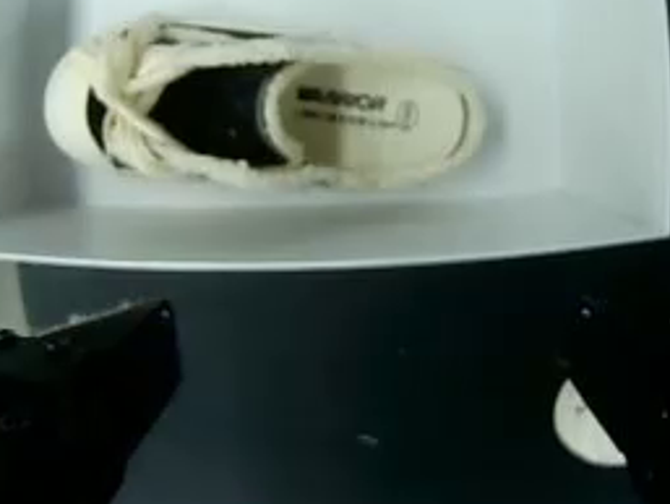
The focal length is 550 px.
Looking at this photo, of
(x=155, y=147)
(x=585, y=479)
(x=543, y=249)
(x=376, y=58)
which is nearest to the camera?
(x=543, y=249)

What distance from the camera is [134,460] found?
1.354ft

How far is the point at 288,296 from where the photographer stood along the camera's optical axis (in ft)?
1.197

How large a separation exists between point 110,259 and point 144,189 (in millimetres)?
140

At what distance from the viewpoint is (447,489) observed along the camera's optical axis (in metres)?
0.398

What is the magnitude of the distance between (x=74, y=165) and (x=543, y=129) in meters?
0.316

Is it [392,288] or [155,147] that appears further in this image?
[392,288]

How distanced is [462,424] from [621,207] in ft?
0.675

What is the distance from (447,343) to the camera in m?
0.367

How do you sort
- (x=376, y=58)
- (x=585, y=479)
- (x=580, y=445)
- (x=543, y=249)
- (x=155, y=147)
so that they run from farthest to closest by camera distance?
1. (x=585, y=479)
2. (x=580, y=445)
3. (x=376, y=58)
4. (x=155, y=147)
5. (x=543, y=249)

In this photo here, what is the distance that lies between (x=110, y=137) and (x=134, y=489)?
308 mm

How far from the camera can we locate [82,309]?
1.251ft

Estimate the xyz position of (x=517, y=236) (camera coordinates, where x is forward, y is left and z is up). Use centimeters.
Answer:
(23.4, -8.0, 0.5)

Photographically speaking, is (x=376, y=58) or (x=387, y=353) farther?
(x=387, y=353)

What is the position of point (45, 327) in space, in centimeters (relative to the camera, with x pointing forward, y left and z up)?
(38.9, 22.4, -7.0)

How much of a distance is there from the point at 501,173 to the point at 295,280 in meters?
0.149

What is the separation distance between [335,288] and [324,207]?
5.7 cm

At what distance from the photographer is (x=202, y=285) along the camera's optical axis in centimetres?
36.7

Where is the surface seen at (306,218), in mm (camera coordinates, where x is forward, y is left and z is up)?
(306, 16, 19)

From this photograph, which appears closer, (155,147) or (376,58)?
(155,147)

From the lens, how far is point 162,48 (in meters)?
0.263

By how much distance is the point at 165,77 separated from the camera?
0.262 m

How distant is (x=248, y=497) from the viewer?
0.411 metres
